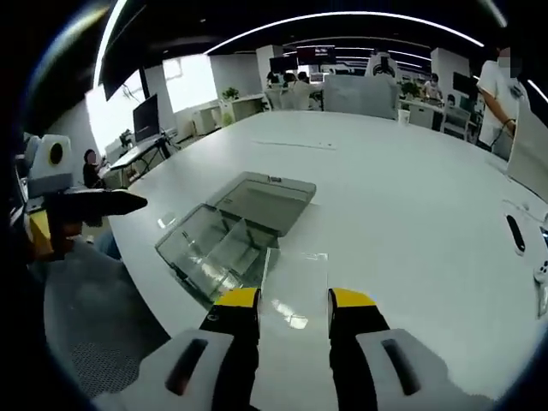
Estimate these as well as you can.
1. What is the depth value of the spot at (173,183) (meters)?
0.491
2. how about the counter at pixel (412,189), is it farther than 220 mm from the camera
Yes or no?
Yes
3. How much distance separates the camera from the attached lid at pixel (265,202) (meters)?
0.297
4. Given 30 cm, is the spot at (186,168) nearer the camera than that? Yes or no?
No
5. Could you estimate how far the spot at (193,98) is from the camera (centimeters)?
377.2
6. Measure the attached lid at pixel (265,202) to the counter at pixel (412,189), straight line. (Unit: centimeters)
30.9
